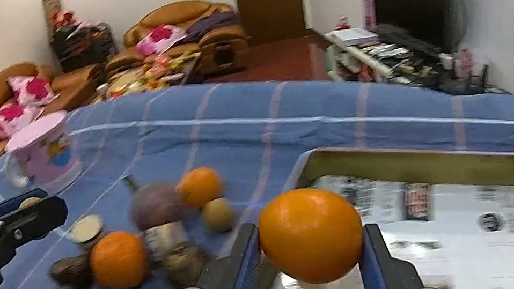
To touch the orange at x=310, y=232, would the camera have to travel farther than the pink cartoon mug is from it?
no
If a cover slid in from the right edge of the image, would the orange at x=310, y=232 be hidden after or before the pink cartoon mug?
before
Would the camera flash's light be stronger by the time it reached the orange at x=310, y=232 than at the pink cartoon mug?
yes
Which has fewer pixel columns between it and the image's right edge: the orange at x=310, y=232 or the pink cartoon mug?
the orange
